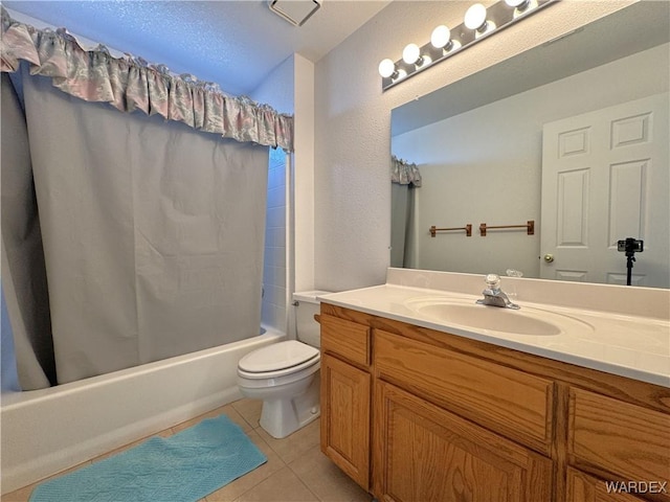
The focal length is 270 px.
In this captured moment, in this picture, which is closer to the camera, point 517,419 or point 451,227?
point 517,419

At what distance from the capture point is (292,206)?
6.21 feet

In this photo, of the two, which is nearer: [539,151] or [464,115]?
[539,151]

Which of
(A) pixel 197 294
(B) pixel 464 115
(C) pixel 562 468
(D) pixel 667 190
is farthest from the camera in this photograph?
(A) pixel 197 294

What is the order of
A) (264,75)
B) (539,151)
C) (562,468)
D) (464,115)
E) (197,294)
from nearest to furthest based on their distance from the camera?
(562,468) → (539,151) → (464,115) → (197,294) → (264,75)

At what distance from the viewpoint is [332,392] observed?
108cm

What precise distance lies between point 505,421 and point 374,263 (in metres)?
1.00

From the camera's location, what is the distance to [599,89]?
0.89 m

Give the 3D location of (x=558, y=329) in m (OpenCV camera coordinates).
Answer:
(0.63, 0.22, 0.76)

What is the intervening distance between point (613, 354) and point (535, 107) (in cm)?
93

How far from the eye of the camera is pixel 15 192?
3.76 ft

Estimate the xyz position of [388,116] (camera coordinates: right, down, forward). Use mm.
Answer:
(296, -739, 1465)

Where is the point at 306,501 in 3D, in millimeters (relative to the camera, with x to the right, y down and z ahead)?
(-111, 970, 1032)

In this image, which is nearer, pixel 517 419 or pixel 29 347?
pixel 517 419

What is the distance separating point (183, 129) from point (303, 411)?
1.75m

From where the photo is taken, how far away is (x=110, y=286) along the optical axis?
135 centimetres

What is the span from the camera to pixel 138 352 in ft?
4.72

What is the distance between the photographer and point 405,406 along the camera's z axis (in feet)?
2.74

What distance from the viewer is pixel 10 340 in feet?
4.16

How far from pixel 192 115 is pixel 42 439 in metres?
1.67

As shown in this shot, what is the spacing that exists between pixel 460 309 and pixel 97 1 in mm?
2341

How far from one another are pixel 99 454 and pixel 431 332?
5.39 ft

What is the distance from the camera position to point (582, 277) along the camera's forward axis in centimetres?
92
